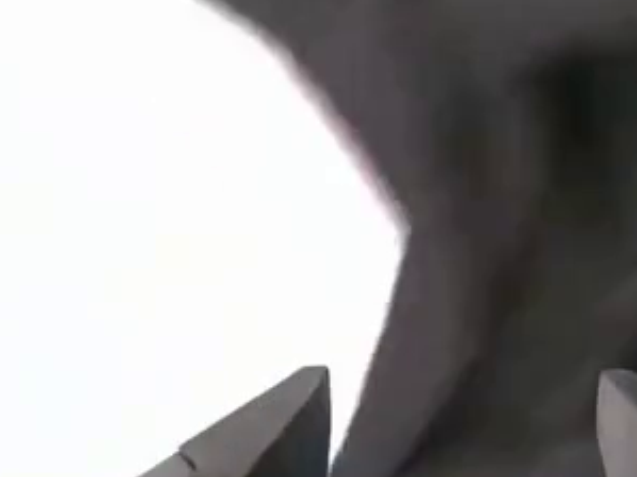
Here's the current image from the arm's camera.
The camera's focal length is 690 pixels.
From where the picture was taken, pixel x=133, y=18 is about 418 mm away.
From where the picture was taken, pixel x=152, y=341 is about 368 mm away.
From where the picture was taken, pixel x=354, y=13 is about 366 mm away.
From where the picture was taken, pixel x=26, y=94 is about 431 mm away.
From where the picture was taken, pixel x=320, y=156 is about 359 mm away.
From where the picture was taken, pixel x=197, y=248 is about 372 mm away.
